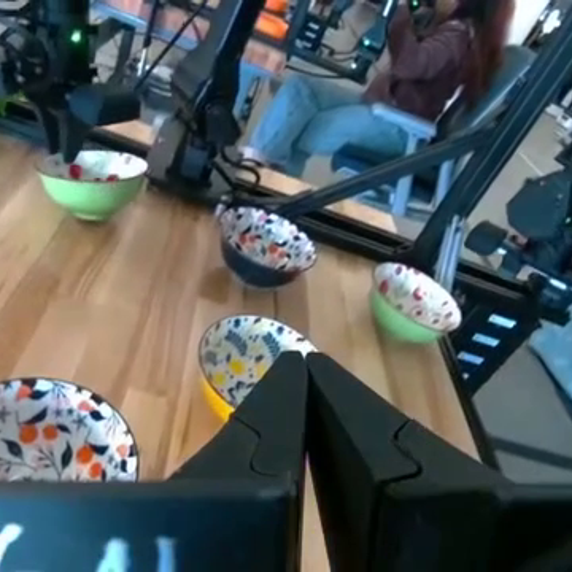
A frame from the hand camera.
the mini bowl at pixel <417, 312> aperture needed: 110 millimetres.
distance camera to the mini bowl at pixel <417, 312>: 664 millimetres.
